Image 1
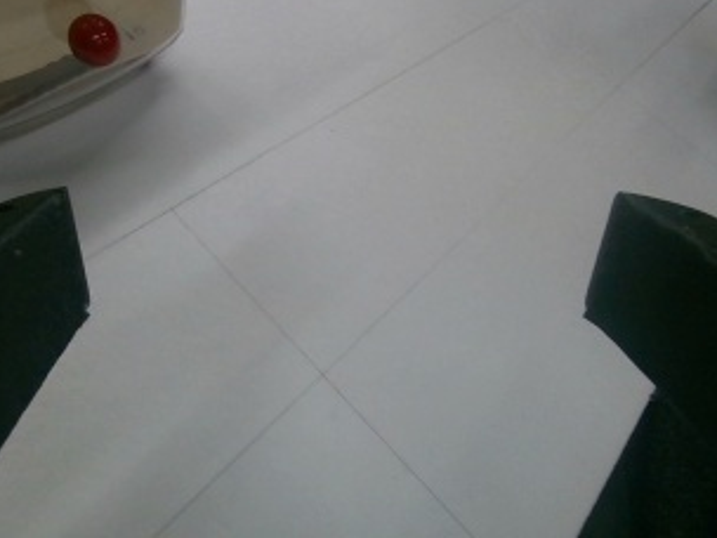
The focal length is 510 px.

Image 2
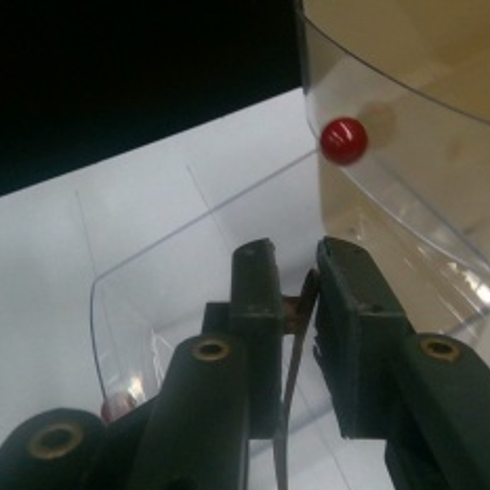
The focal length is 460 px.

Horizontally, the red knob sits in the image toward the right.
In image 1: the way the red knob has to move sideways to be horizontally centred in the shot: right.
